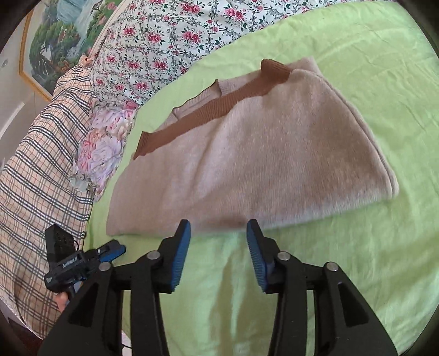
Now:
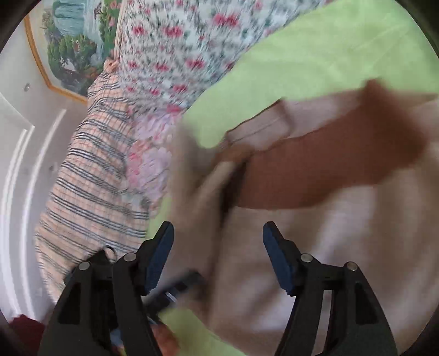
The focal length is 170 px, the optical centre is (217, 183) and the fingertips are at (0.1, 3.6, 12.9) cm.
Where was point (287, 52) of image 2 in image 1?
[225, 59]
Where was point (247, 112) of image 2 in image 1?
[192, 95]
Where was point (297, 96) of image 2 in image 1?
[226, 78]
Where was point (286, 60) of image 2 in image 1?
[224, 63]
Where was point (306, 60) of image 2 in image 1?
[236, 61]
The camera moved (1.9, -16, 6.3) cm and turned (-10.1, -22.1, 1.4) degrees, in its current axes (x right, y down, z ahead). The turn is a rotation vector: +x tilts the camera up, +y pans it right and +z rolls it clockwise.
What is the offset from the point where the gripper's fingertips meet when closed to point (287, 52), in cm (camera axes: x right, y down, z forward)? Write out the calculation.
Match in image 1: (225, 59)
Lens distortion: too large to triangulate
Estimated depth: about 18.6 cm
Right of the camera: about 10.7 cm
Down from the camera: about -20.0 cm
From the fingertips = (right, down, depth) - fingertips = (10.7, -20.0, 18.6) - (0.1, 3.6, 12.9) = (10.6, -23.6, 5.7) cm
If I closed now, would that point be between the fingertips? no
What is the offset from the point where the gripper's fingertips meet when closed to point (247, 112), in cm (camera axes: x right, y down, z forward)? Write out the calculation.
Match in image 1: (192, 95)
Lens distortion: too large to triangulate
Estimated depth: about 26.2 cm
Right of the camera: about 5.0 cm
Down from the camera: about -11.8 cm
From the fingertips = (right, down, depth) - fingertips = (5.0, -11.8, 26.2) - (0.1, 3.6, 12.9) = (4.9, -15.4, 13.3) cm
If I closed now, would that point be between the fingertips? no
